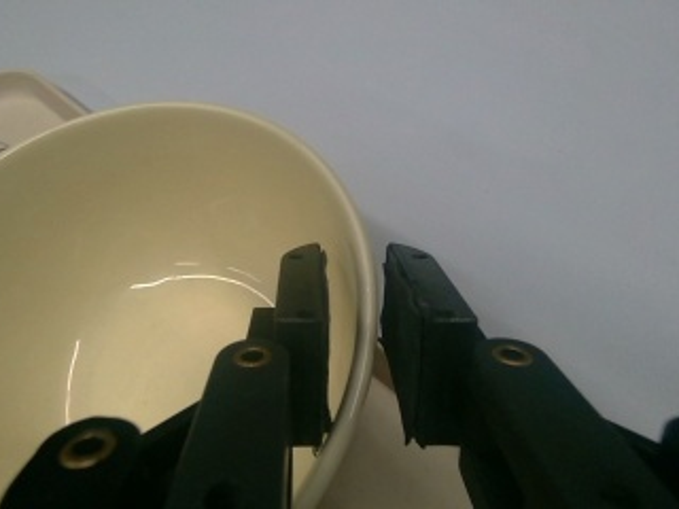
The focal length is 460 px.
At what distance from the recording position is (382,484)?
0.126 meters

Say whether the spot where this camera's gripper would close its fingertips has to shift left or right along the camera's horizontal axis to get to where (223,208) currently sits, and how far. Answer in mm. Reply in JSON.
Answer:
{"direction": "left", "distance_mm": 43}

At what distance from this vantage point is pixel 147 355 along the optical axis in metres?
0.161

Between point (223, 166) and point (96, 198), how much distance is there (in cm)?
5.1

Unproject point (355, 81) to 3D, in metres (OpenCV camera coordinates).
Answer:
(0.007, -0.081, 0.215)

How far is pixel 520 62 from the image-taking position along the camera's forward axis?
0.685 feet

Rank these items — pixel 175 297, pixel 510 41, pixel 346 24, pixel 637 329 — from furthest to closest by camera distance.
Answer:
pixel 346 24 → pixel 510 41 → pixel 175 297 → pixel 637 329

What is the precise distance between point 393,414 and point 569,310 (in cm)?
6.5

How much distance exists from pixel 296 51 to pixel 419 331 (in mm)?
196

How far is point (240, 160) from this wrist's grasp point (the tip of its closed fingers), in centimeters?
5.7

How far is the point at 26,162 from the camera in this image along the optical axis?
0.143 metres

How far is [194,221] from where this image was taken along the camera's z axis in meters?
0.165

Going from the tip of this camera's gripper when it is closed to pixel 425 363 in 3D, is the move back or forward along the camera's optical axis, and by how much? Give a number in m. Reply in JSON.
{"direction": "back", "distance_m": 0.037}

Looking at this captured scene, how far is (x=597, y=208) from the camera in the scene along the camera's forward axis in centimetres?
16.6

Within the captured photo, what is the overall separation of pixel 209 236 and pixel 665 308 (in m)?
0.151

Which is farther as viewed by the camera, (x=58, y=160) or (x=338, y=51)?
(x=338, y=51)

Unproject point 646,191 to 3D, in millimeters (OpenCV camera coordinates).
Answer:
(107, -22, 167)

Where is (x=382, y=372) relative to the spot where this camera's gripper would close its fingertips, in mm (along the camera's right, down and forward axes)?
(10, 26, 23)

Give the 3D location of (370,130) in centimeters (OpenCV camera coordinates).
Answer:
(1.3, -5.3, 19.8)

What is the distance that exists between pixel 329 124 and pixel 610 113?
0.112 m

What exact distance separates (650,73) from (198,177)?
0.187 metres

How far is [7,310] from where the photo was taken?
0.153 m

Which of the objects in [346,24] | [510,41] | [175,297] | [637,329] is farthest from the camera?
[346,24]

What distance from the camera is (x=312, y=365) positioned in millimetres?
74

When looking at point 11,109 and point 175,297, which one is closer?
point 175,297

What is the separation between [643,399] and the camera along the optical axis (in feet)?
0.436
